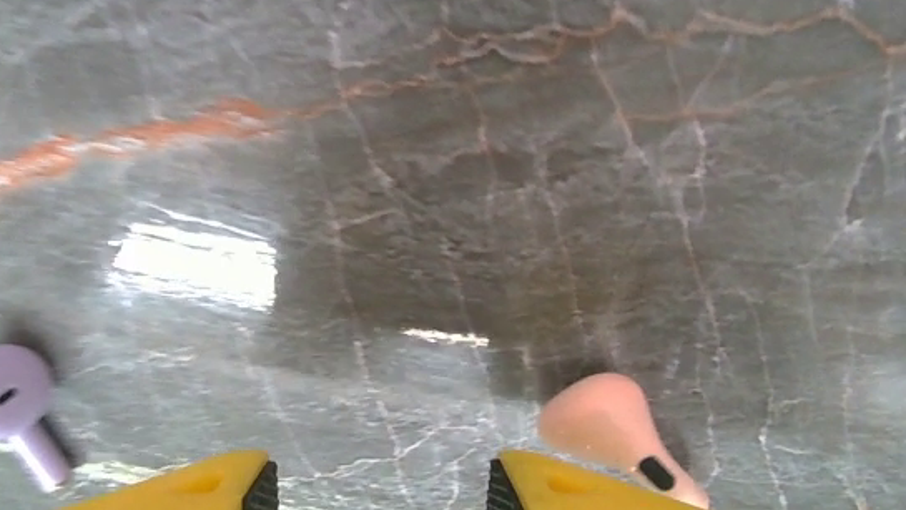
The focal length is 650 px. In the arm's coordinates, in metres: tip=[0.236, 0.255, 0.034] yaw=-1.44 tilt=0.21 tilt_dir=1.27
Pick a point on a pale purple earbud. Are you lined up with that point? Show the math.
Pale purple earbud: pixel (5, 406)
Spot straight below the gripper: (403, 406)
Offset right in the picture ≈ -0.065 m
Offset up in the picture ≈ 0.002 m
Picture right, in the arm's axes = (cos(yaw), sin(yaw)) = (cos(-1.44), sin(-1.44)) = (0.130, -0.991)
Picture up, in the arm's axes = (-sin(yaw), cos(yaw)) = (0.991, 0.130)
Move = offset right × picture right + offset up × picture up = -0.065 × (0.130, -0.991) + 0.002 × (0.991, 0.130) = (-0.006, 0.065) m
Target = tip + move = (0.236, 0.255) + (-0.006, 0.065) = (0.230, 0.320) m
Distance to move = √((-0.006)² + 0.065²) = 0.065 m
Lined up (within 0.02 m)? 0.065 ≥ 0.02, so no
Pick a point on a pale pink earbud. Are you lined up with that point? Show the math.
Pale pink earbud: pixel (605, 424)
Spot straight below the gripper: (403, 406)
Offset right in the picture ≈ 0.032 m
Offset up in the picture ≈ 0.005 m (as if seen from straight overhead; perspective puts the point's pixel below the landing spot)
Picture right, in the arm's axes = (cos(yaw), sin(yaw)) = (cos(-1.44), sin(-1.44)) = (0.130, -0.991)
Picture up, in the arm's axes = (-sin(yaw), cos(yaw)) = (0.991, 0.130)
Move = offset right × picture right + offset up × picture up = 0.032 × (0.130, -0.991) + 0.005 × (0.991, 0.130) = (0.009, -0.031) m
Target = tip + move = (0.236, 0.255) + (0.009, -0.031) = (0.245, 0.224) m
Distance to move = √(0.009² + (-0.031)²) = 0.032 m
Lined up (within 0.02 m)? 0.032 ≥ 0.02, so no
